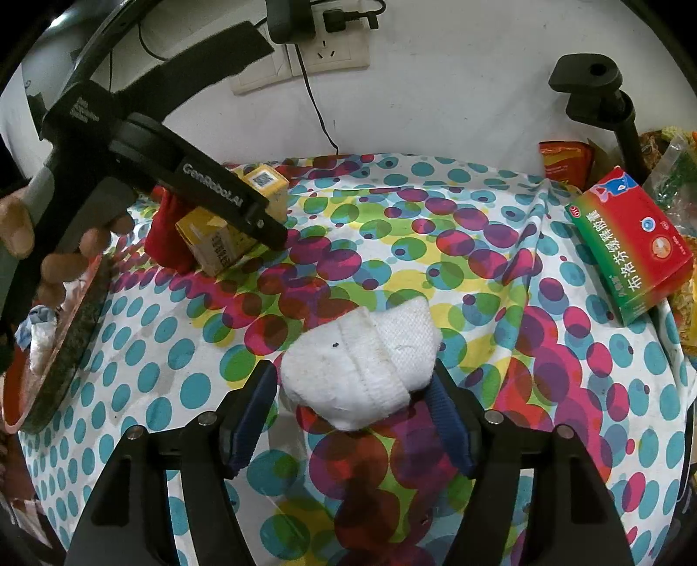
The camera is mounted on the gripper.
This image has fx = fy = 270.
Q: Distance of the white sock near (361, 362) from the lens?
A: 0.096 meters
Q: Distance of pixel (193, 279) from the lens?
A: 0.205 meters
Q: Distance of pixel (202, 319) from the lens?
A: 0.173 meters
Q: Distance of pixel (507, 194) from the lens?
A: 0.210 meters
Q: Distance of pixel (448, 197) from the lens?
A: 0.218 meters
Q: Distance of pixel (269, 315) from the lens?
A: 0.165 meters
